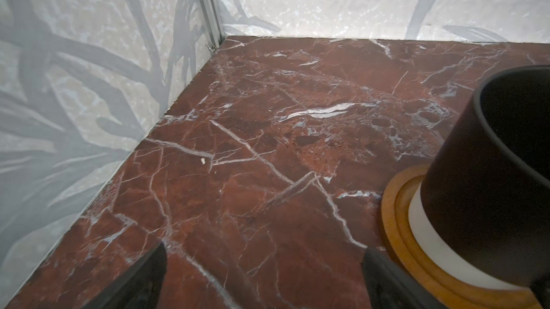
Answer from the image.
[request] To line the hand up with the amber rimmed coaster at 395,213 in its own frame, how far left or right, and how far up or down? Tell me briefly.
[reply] You'd move 10.8 cm right and 3.4 cm down.
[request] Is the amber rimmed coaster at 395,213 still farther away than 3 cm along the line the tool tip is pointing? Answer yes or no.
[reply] Yes
